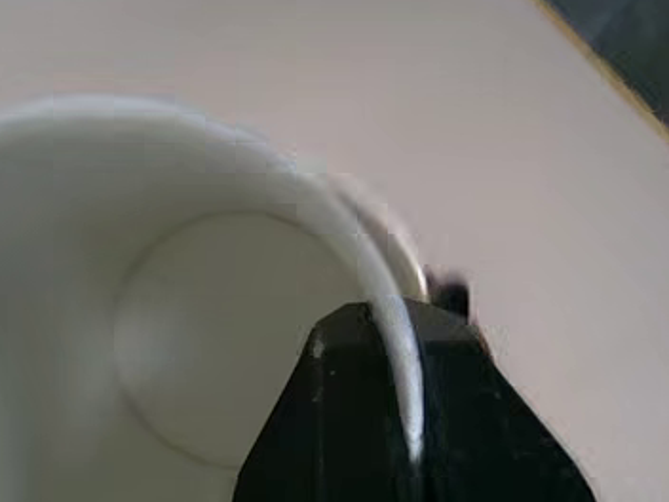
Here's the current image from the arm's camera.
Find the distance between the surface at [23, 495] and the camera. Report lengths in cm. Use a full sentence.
The surface at [23, 495] sits 10.7 centimetres from the camera.

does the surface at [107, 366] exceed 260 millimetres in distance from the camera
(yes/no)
No.

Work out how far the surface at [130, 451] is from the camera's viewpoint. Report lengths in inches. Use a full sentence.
The estimated depth of the surface at [130, 451] from the camera is 5.2 inches.

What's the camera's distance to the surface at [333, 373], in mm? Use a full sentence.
The surface at [333, 373] sits 70 millimetres from the camera.

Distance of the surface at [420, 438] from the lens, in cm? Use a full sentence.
The depth of the surface at [420, 438] is 6.6 centimetres.

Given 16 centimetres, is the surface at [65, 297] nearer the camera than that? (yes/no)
Yes.

